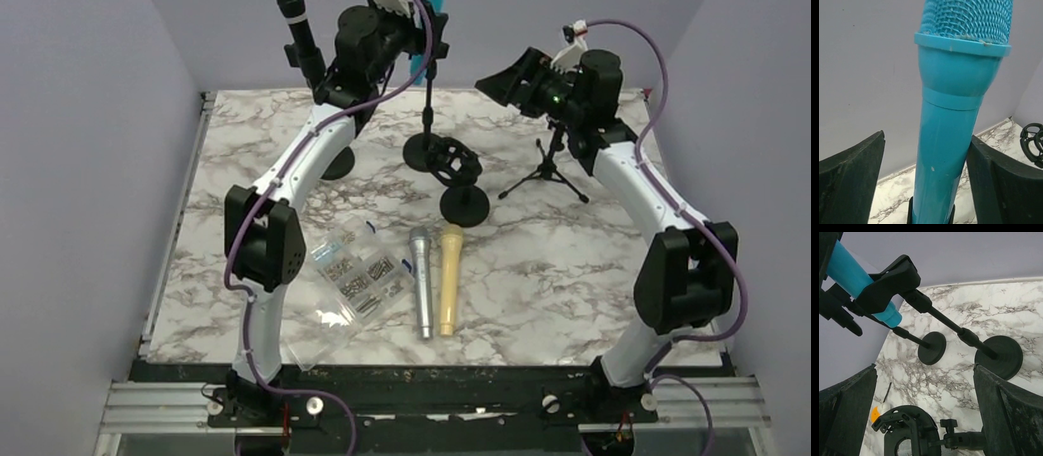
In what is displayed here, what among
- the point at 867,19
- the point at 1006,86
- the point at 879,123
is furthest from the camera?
the point at 1006,86

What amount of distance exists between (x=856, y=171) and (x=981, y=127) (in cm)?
65.3

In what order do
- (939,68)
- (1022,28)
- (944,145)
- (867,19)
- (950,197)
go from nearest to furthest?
(939,68), (944,145), (950,197), (867,19), (1022,28)

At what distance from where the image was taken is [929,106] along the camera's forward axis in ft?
0.340

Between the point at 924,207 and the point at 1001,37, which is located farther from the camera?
the point at 924,207

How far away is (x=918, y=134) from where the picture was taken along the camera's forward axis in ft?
1.636

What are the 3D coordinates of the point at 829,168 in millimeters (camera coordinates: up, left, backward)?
(-24, 43, -77)

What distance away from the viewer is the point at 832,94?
302mm

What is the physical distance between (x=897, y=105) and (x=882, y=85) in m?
0.065

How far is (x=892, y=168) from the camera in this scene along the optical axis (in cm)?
12.4

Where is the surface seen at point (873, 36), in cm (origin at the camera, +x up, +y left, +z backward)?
(11.7, 9.0, -28.2)

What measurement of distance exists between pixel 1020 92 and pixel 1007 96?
7.8 centimetres

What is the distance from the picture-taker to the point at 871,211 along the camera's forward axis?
8.4 centimetres

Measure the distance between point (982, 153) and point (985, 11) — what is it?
68 millimetres

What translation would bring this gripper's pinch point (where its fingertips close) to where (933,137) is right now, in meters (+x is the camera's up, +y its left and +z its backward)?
(0.005, -0.007, 0.039)

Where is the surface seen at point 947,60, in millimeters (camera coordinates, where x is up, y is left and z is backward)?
(24, -8, -85)

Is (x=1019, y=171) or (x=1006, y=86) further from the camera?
(x=1006, y=86)

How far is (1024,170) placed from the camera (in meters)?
0.070

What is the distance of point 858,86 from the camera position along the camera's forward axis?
0.320 meters

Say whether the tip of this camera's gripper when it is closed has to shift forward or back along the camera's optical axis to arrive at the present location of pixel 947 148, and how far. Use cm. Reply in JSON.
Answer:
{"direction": "back", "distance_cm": 3.9}

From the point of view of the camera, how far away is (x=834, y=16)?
242 millimetres

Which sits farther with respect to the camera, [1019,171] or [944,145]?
[944,145]

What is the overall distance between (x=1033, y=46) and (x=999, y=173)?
1.980 feet

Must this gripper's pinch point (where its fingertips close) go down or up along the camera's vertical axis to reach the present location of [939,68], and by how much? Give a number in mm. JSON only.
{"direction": "up", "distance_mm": 41}

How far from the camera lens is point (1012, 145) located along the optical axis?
2.146 feet

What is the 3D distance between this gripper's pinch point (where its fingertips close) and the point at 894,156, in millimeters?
375
